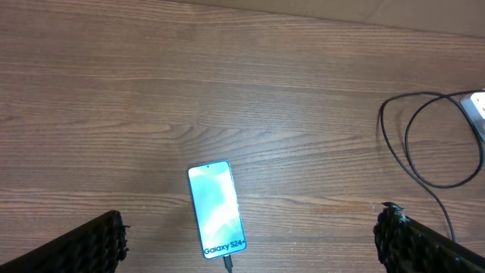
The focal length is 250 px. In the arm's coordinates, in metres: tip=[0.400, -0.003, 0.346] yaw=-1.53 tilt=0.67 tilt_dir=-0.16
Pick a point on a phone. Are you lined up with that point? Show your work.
Phone: pixel (211, 182)
Spot straight below the gripper: (211, 193)
Gap right in the picture: about -0.002 m
Gap up in the picture: about 0.020 m
Picture right, in the arm's axes = (cos(yaw), sin(yaw)) = (cos(-1.53), sin(-1.53)) = (0.041, -0.999)
Picture up, in the arm's axes = (-sin(yaw), cos(yaw)) = (0.999, 0.041)
Move = gap right * picture right + gap up * picture up = -0.002 * (0.041, -0.999) + 0.020 * (0.999, 0.041) = (0.020, 0.003) m
Target = tip + move = (0.400, -0.003) + (0.020, 0.003) = (0.420, 0.000) m
Distance to move = sqrt(0.020^2 + 0.003^2) = 0.02022 m
Lined up (within 0.02 m)? 0.02022 >= 0.02, so no
